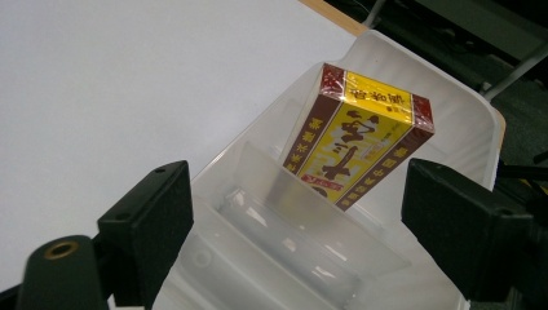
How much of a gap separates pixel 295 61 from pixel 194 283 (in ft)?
0.84

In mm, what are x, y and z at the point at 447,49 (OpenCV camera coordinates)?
(1105, -666, 1768)

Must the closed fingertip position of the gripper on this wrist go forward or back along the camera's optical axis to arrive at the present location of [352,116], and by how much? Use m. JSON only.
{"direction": "forward", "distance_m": 0.024}

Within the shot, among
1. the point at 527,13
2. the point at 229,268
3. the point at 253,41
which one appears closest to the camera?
the point at 229,268

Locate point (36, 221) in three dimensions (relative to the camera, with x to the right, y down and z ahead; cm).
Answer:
(-15.9, 4.5, 18.8)

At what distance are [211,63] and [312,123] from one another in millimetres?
191

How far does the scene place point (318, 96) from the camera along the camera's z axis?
0.13 m

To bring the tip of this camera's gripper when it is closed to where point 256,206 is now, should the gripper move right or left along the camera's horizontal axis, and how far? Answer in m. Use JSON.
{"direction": "left", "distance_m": 0.023}

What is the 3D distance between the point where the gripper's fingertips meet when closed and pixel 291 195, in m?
0.08

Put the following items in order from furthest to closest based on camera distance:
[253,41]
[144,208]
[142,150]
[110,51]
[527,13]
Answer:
[527,13], [253,41], [110,51], [142,150], [144,208]

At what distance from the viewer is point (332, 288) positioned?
209 mm

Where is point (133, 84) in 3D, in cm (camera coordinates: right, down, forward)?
(-13.0, -6.5, 25.9)

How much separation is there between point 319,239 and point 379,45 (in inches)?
6.56

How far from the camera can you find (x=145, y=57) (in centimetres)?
27.9

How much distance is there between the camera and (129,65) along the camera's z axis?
0.27 meters

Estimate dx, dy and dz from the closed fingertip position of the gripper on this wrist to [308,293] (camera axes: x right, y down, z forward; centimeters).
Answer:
(1.0, 7.1, 4.3)

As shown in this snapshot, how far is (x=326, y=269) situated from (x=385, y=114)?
136mm

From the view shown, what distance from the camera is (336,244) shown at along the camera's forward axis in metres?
0.20

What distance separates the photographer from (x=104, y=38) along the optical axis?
0.28m

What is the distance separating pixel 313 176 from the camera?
0.18 metres

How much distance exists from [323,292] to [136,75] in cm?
25.0

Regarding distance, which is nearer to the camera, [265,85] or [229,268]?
[229,268]

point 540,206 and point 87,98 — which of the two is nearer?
point 87,98

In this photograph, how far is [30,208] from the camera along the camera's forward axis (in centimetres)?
19.1

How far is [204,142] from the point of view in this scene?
247 mm

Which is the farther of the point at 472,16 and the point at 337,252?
the point at 472,16

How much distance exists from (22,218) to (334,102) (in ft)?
0.70
